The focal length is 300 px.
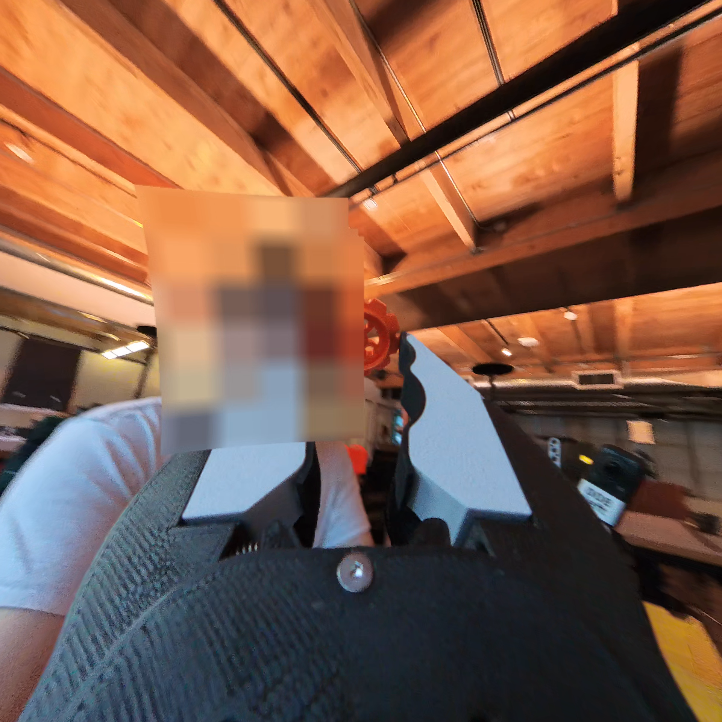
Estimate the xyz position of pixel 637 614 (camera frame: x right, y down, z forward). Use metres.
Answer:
(0.044, 0.041, 0.049)

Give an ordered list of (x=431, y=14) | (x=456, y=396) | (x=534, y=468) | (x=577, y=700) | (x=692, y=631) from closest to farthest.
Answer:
(x=577, y=700)
(x=534, y=468)
(x=456, y=396)
(x=692, y=631)
(x=431, y=14)

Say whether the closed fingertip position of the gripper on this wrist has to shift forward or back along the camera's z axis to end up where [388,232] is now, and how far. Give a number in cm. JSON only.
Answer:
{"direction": "forward", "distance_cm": 346.9}

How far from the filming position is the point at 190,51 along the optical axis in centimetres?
209.4

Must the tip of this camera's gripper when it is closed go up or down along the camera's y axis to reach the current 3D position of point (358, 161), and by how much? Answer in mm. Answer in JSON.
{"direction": "up", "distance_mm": 1803}

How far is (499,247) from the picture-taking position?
10.446ft

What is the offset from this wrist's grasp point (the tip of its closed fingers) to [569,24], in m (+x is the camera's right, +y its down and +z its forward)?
(1.207, -1.932, 1.598)

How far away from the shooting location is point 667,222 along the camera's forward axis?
2457 mm

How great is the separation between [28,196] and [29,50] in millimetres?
2020

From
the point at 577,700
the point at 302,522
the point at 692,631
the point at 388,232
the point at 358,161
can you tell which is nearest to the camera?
the point at 577,700

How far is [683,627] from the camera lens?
490mm

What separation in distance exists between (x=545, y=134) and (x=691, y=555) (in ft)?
9.022

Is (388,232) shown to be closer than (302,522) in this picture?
No

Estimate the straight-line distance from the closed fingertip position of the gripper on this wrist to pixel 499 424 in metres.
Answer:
0.086

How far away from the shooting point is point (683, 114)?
209.5 cm

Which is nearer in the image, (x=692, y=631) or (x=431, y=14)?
(x=692, y=631)

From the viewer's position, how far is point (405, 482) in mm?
72

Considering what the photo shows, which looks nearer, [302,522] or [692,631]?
[302,522]

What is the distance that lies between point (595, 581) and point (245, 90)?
10.429 feet

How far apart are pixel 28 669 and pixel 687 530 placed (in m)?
2.547

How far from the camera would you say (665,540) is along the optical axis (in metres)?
1.278

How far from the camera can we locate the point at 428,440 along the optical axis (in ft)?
0.260

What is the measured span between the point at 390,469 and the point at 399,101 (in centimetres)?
297.3

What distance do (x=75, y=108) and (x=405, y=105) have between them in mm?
2800

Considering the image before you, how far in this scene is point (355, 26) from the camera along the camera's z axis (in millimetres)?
1782

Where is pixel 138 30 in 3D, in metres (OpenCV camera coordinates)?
(-1.471, -2.191, 2.007)

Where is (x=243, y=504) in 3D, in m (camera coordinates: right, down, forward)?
(-0.025, 0.030, 0.064)
